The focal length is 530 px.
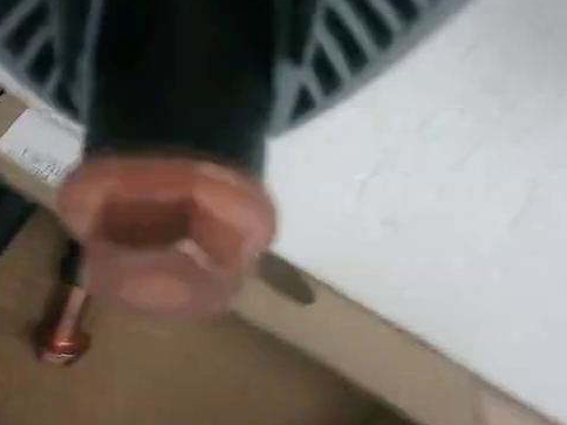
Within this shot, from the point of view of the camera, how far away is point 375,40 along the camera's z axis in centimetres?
5.0

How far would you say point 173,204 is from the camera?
0.05 meters

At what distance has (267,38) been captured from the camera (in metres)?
0.06

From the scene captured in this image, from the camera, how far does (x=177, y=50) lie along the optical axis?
0.05 m

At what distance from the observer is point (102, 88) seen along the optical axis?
0.179 ft

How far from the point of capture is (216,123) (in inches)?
2.01

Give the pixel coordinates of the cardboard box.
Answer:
(381,362)

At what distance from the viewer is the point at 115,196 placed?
0.162 feet

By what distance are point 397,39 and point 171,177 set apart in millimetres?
24

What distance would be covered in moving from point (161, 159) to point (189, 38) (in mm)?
13

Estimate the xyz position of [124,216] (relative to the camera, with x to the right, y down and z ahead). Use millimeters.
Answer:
(-14, 0, 49)

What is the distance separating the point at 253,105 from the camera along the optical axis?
5.5 centimetres

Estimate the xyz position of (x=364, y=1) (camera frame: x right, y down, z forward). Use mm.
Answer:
(7, -19, 47)
